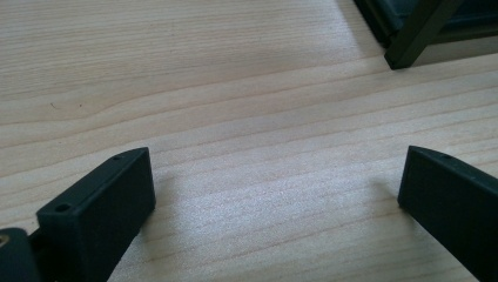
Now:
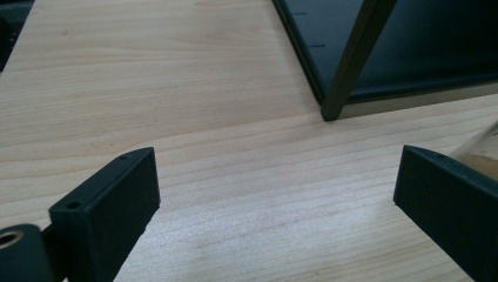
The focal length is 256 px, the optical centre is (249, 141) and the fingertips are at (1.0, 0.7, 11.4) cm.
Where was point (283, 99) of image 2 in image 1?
[328, 39]
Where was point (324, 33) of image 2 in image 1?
out of view
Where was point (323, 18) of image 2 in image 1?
out of view
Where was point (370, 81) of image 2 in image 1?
[467, 7]
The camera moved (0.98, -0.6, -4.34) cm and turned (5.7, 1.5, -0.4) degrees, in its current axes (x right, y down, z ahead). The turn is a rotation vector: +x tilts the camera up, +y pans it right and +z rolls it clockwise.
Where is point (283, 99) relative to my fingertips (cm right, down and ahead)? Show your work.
Same point in image 1: (328, 39)
Lens distortion: small
Without the rotation = (328, 39) rotated by (-5.7, -1.5, 0.4) degrees = (319, 69)
Disparity in x = 319 - 283 = 36 px
Pixels from centre = 319 - 249 = 70 px
Depth = (focal length × move right - pixels from centre × move ahead) / disparity = (256 × 0.98 - 70 × (-4.34)) / 36 = (250.88 - (-303.8)) / 36 = 554.68 / 36 = 15.4 cm
Right of the camera = (x - centre x) × depth / focal length = (283 - 249) × 15.4 / 256 = 2.0 cm
Down from the camera = (y - centre y) × depth / focal length = (99 - 141) × 15.4 / 256 = -2.5 cm
From the fingertips = (right, down, depth) - fingertips = (2.0, -2.5, 15.4) - (1.0, 0.7, 11.4) = (1.0, -3.2, 4.0) cm
Would the fingertips close on that exact spot? no
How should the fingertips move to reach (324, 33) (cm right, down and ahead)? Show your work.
Same point in image 1: out of view, so can't triangulate
Estimated depth ≈ 17.2 cm
Right of the camera = (x - centre x) × depth / focal length = (324 - 249) × 17.2 / 256 = 5.0 cm
Down from the camera = (y - centre y) × depth / focal length = (33 - 141) × 17.2 / 256 = -7.3 cm
From the fingertips = (right, down, depth) - fingertips = (5.0, -7.3, 17.2) - (1.0, 0.7, 11.4) = (4.0, -8.0, 5.8) cm
Would the fingertips close on that exact spot? no
